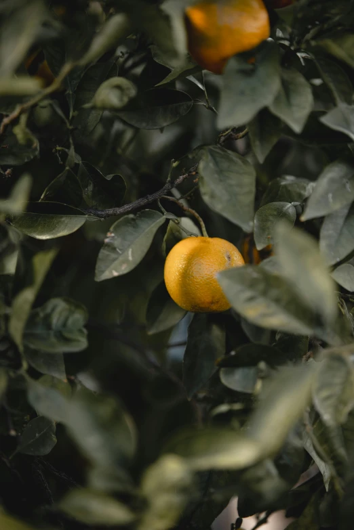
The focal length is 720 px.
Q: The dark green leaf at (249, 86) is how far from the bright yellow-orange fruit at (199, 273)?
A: 176 mm
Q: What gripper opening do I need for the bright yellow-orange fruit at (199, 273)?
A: 70 mm
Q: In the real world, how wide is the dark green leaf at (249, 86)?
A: 43 mm
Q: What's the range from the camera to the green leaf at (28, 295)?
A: 525 mm
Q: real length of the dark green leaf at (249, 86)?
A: 77 mm
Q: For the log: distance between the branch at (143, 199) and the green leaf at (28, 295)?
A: 182 mm
